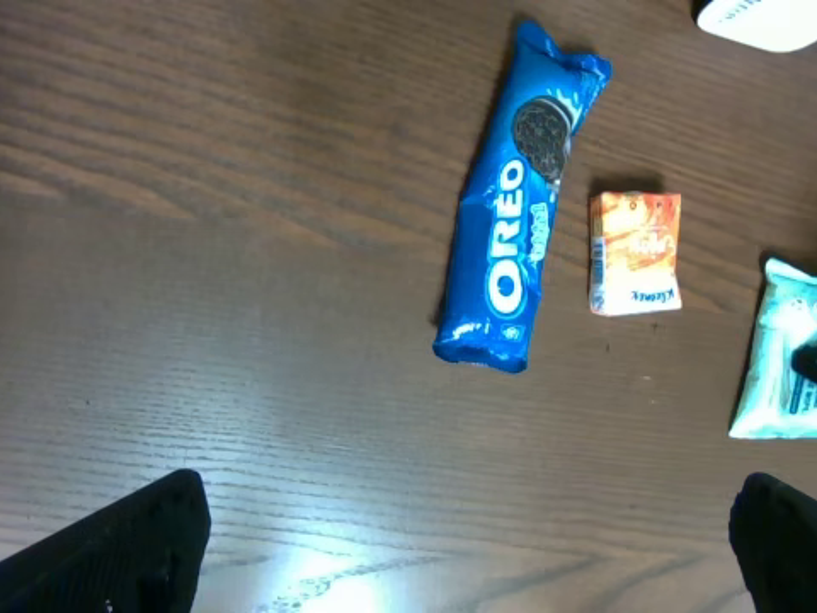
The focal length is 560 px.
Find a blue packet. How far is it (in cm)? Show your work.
Position in the image: (555, 84)
Opposite edges: (470, 362), (560, 51)
Size in pixels = sqrt((560 - 470)^2 + (362 - 51)^2) = 324 px
True size ≈ 18.7 cm
Distance = focal length * true size / size in pixels = 560 * 18.7 / 324 = 32.3 cm
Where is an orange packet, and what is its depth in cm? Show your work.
Position in the image: (635, 218)
Opposite edges: (634, 193), (634, 312)
Size in pixels = 312 - 193 = 119 px
True size ≈ 7.2 cm
Distance = focal length * true size / size in pixels = 560 * 7.2 / 119 = 33.9 cm
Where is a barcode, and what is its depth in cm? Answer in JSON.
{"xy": [596, 240], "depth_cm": 33.8}
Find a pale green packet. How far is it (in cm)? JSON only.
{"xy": [816, 309], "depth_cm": 38.0}
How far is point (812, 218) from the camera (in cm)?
40.7
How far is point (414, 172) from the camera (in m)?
0.32
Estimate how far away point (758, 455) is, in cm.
41.2
